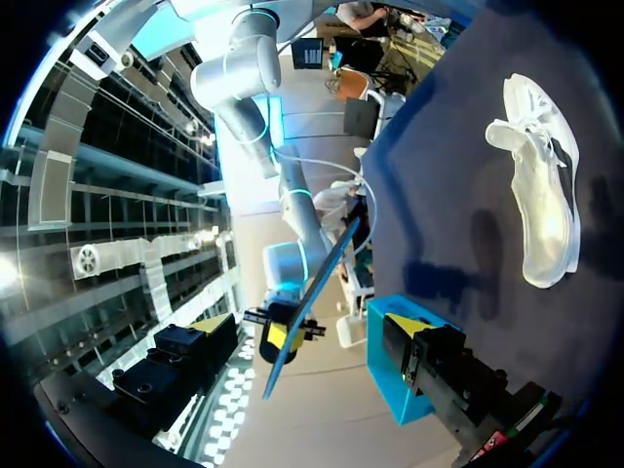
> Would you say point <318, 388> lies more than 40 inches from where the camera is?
yes
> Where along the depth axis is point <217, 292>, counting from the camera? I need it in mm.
I'd estimate 5554 millimeters.
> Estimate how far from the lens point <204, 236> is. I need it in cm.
Its depth is about 566.9 centimeters.
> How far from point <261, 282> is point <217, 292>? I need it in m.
Looks like 3.862 meters.
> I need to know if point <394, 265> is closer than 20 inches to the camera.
no
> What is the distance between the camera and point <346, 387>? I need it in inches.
Point <346, 387> sits about 73.2 inches away.
